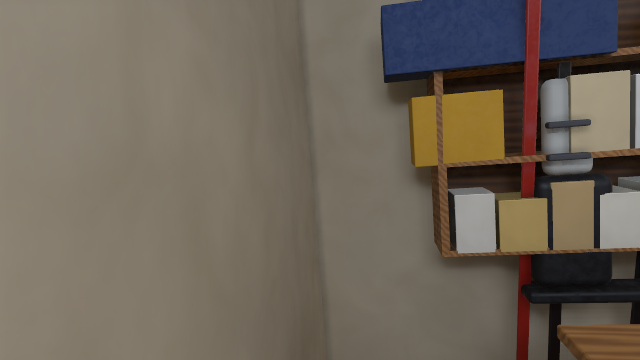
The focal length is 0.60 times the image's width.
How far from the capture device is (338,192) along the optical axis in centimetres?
240.1

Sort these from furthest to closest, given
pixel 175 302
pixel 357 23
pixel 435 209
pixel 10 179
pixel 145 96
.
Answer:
pixel 357 23 → pixel 435 209 → pixel 175 302 → pixel 145 96 → pixel 10 179

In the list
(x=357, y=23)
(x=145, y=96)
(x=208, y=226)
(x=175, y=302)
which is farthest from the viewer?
(x=357, y=23)

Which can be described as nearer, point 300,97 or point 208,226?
point 208,226

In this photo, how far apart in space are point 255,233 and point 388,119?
1.31m

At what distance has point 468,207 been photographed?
6.267ft

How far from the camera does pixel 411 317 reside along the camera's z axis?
7.966 ft

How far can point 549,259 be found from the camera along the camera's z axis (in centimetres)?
188.4

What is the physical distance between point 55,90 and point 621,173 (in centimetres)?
243.6

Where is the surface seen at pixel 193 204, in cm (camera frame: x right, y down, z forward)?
(-28.4, 5.5, 87.6)

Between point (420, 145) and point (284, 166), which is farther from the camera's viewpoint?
point (420, 145)

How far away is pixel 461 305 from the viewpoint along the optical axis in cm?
237.4

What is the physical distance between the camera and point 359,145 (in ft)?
7.71

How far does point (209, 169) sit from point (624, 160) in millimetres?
2121

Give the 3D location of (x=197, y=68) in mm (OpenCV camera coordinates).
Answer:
(-295, -269, 939)

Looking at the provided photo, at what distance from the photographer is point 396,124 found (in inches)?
90.64

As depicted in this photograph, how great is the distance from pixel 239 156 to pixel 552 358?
82.19 inches

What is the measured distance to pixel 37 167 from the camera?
48.3 centimetres

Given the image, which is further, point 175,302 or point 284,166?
point 284,166

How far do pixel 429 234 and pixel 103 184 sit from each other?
2.04 meters

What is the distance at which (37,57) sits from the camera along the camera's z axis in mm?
493

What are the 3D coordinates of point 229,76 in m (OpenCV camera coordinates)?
(-0.266, -0.304, 1.144)

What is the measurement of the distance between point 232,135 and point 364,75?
135.8cm
